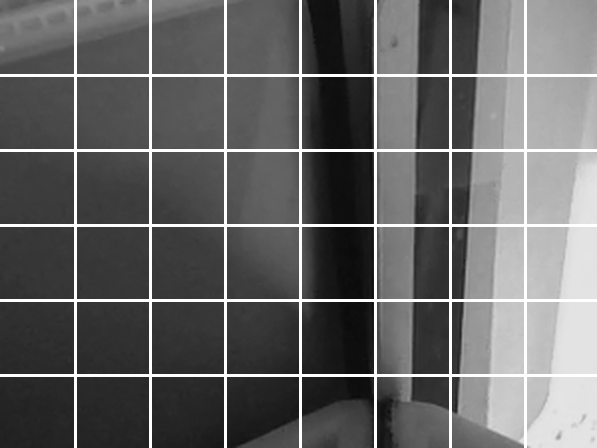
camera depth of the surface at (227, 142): 0.082 m.
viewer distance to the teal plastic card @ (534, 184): 0.109 m.
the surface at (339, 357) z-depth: 0.105 m.
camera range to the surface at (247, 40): 0.080 m.
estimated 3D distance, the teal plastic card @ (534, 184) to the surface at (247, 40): 0.050 m.
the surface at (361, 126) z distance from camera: 0.091 m.
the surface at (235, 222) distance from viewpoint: 0.086 m.
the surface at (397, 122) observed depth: 0.082 m.
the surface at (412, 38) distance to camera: 0.080 m.
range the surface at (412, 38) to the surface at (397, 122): 0.009 m.
